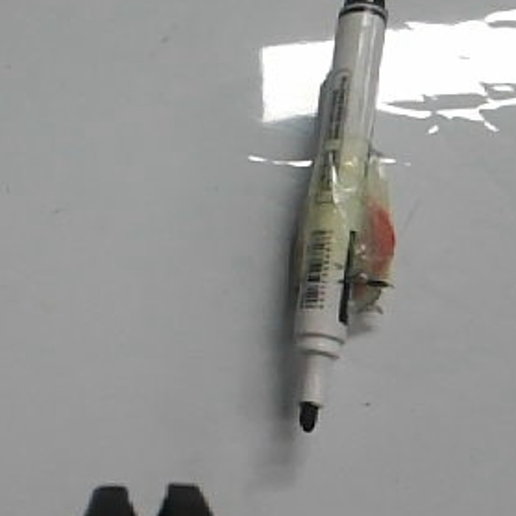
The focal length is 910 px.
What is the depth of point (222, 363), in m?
0.272
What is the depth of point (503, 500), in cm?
25.6
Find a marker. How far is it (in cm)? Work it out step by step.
Location: (331, 219)
Endpoints: (304, 205), (364, 215)
Apparent span = sqrt((364 - 304)^2 + (215 - 205)^2) = 61 px
True span: about 1.7 cm
Depth = focal length * true span / apparent span = 910 * 1.7 / 61 = 25.4 cm
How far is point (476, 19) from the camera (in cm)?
30.5
